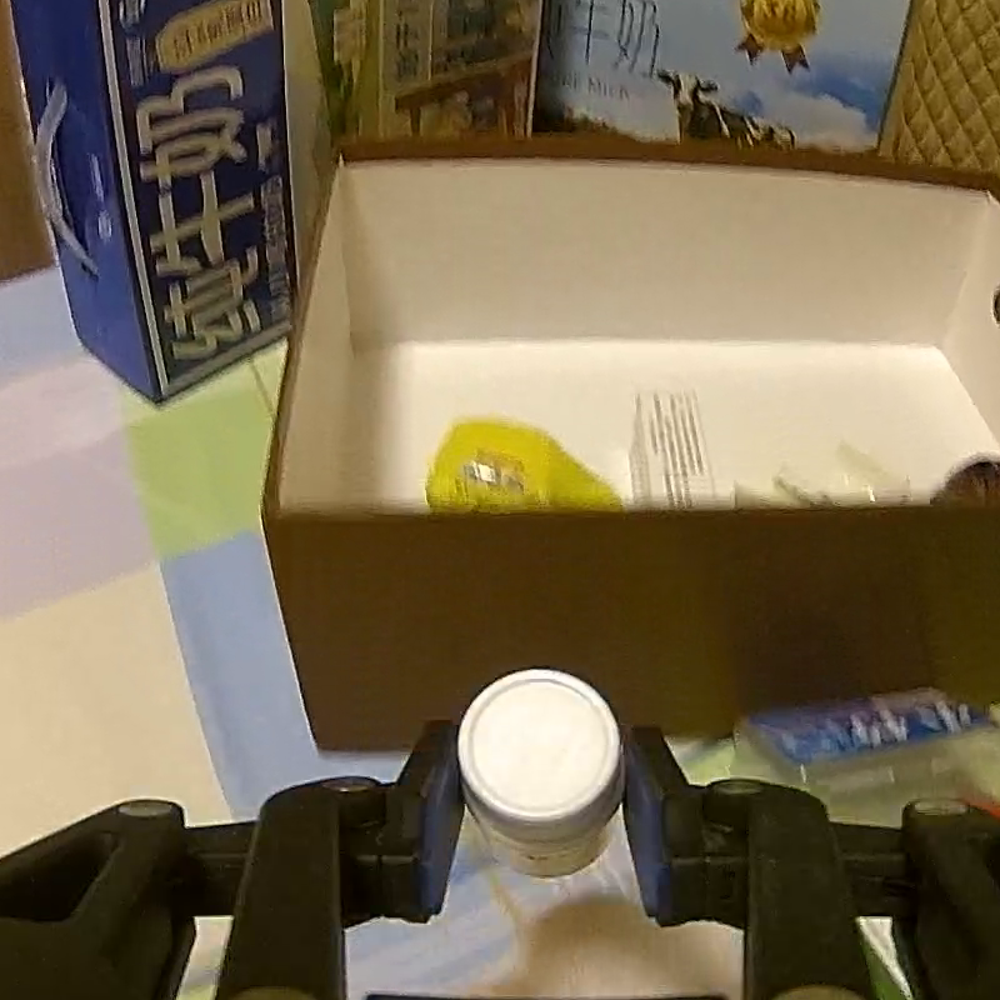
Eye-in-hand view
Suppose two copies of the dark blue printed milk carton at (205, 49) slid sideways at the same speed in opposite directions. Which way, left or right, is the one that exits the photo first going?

left

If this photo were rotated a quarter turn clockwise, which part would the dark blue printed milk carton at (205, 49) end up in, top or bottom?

top

